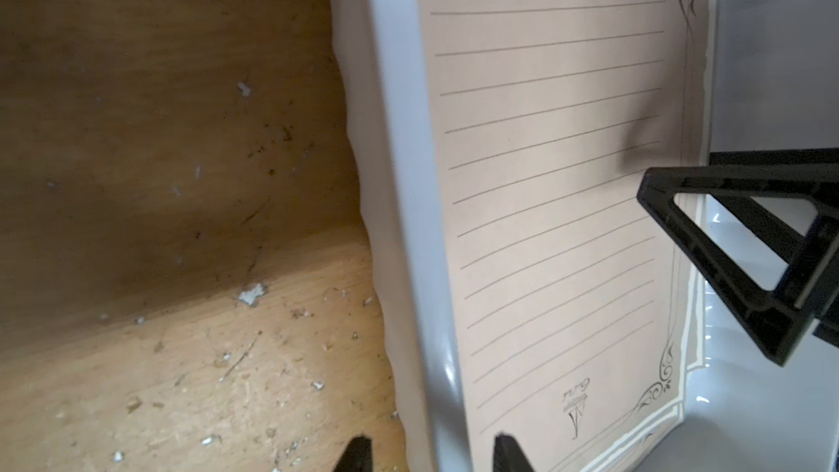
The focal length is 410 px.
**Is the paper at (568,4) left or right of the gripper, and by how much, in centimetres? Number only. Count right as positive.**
5.5

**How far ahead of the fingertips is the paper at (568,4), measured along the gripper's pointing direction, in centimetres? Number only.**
11.6

